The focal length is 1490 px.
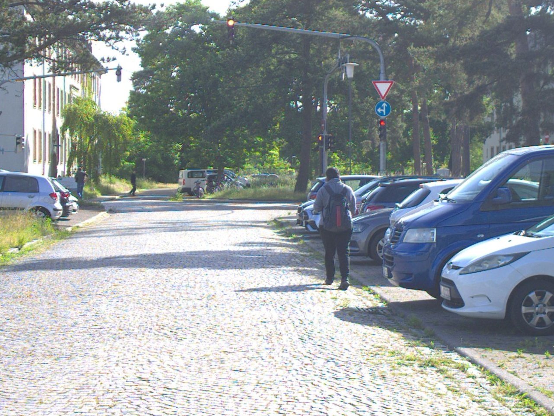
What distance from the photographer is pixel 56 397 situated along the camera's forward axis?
9.96 metres

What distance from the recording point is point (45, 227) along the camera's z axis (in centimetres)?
3368

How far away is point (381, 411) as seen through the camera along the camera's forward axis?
384 inches

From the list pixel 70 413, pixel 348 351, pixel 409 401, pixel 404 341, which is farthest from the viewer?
pixel 404 341

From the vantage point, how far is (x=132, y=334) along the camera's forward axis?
46.4 feet

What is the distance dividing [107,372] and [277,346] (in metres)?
2.62

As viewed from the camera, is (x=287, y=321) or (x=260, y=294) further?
(x=260, y=294)

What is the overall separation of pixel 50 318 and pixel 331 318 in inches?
124

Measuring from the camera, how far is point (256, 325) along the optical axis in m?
15.1

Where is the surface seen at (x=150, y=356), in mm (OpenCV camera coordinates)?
(-1055, 1229, 12378)

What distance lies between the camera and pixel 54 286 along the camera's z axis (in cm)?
1982

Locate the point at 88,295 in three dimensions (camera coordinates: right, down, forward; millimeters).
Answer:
(-2335, 1082, 18324)

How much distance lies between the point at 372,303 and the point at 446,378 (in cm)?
666

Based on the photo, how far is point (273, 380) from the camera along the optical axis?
36.3 feet

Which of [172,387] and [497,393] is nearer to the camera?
[172,387]

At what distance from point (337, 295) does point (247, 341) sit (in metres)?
5.70

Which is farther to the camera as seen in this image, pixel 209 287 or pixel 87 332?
pixel 209 287

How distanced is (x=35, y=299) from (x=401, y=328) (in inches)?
184

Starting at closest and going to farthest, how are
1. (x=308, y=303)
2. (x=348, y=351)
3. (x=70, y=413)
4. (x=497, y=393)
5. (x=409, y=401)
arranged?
(x=70, y=413) → (x=409, y=401) → (x=497, y=393) → (x=348, y=351) → (x=308, y=303)

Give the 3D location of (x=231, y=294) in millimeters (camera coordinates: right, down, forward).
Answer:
(-571, 1079, 18660)

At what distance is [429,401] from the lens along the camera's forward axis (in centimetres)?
1043

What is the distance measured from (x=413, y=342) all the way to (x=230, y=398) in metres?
4.76

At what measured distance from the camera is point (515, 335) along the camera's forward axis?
15.1 m
